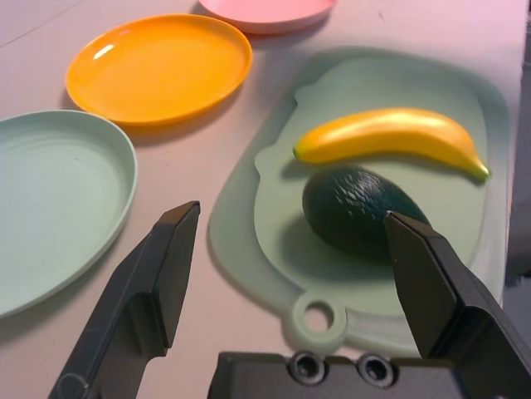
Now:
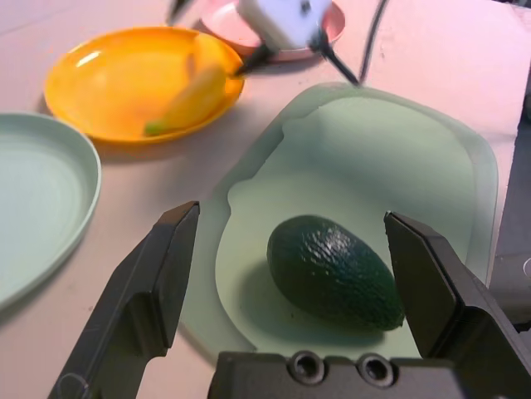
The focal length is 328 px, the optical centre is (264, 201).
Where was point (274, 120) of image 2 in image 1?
[285, 89]
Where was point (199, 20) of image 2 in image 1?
[198, 4]
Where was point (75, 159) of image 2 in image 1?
[108, 145]
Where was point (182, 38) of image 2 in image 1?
[187, 24]
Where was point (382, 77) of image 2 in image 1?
[384, 35]
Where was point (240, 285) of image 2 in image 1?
[279, 238]
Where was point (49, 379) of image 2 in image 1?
hidden
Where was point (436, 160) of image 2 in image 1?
[446, 108]
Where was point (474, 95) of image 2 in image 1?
[476, 42]
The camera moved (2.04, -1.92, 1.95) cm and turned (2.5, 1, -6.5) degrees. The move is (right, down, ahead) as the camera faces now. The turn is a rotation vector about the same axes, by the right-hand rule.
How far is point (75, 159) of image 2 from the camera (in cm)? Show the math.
Match in image 1: (108, 145)
Lens distortion: small
Without the rotation = (108, 145) rotated by (-2.5, -1, 6.5) degrees = (109, 142)
Shift in x = 109 - 75 = 34 px
Pixels from centre = 109 - 264 = -155 px
Depth = (focal length × move right - pixels from centre × move ahead) / shift = (328 × 2.04 - (-155) × 1.95) / 34 = (669.12 - (-302.25)) / 34 = 971.37 / 34 = 28.6 cm
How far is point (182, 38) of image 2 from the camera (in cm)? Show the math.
Match in image 1: (187, 24)
Lens distortion: small
Without the rotation = (187, 24) rotated by (-2.5, -1, 6.5) degrees = (202, 34)
Shift in x = 202 - 182 = 20 px
Pixels from centre = 202 - 264 = -62 px
Depth = (focal length × move right - pixels from centre × move ahead) / shift = (328 × 2.04 - (-62) × 1.95) / 20 = (669.12 - (-120.9)) / 20 = 790.02 / 20 = 39.5 cm
